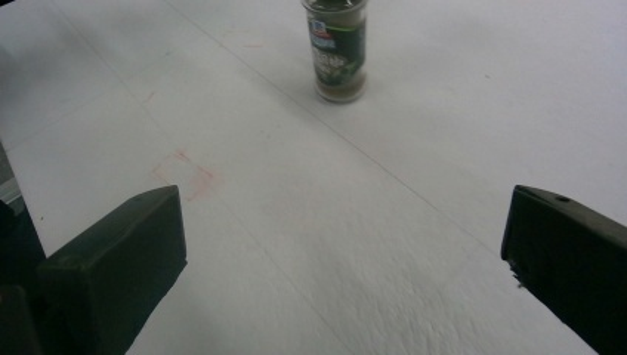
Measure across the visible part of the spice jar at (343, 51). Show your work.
Physical size ≈ 3.4 cm
Edge pixels: (312, 51), (364, 51)
Apparent size = 364 - 312 = 52 px
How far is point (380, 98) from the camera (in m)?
0.245
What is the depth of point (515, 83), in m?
0.237
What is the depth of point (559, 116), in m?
0.217
